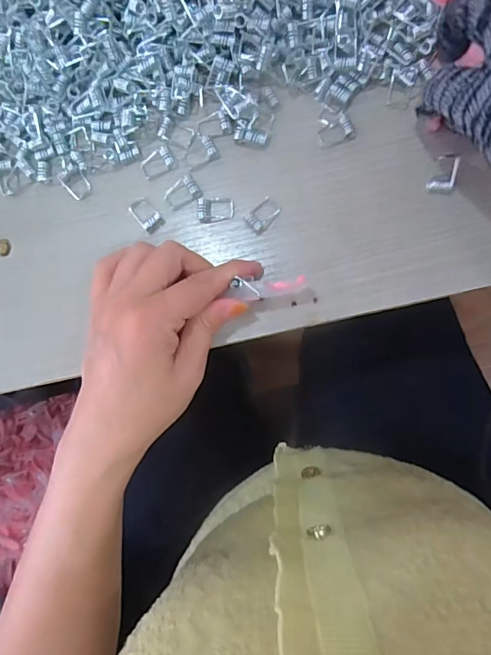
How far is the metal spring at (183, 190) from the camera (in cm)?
30.0
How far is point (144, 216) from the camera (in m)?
0.30
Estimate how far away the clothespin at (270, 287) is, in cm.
27.5
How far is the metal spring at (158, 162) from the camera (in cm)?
30.2
